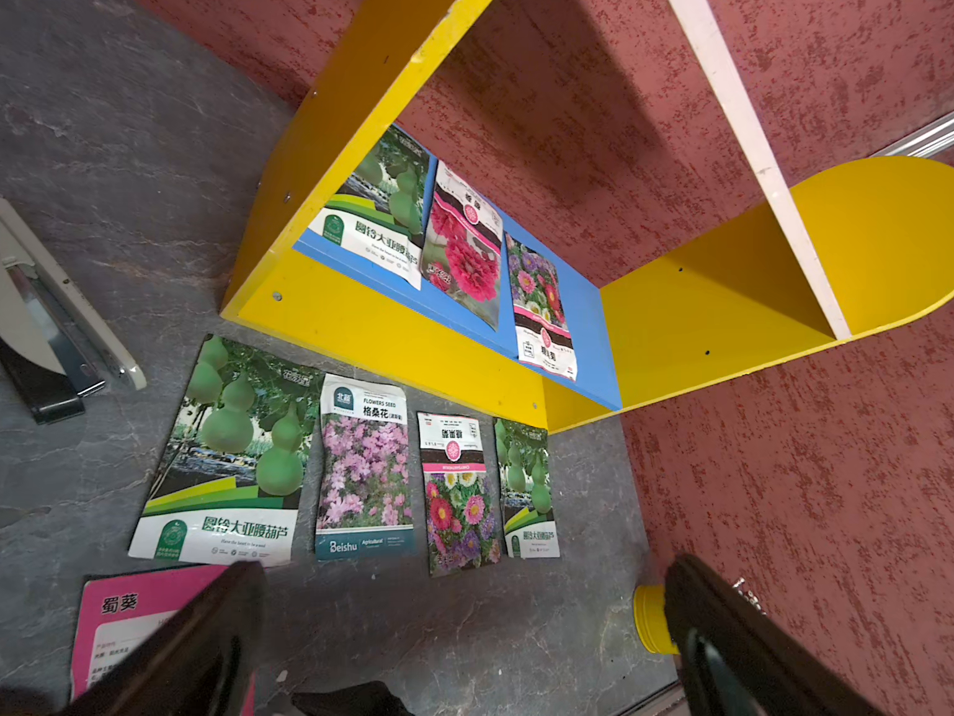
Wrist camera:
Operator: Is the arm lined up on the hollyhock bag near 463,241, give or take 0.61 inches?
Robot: no
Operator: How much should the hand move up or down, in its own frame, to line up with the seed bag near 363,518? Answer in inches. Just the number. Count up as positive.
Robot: -9.6
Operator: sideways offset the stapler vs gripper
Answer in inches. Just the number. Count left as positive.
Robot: 11.7
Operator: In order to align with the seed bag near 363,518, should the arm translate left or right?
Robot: left
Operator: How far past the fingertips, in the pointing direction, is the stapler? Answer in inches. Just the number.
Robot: 8.0
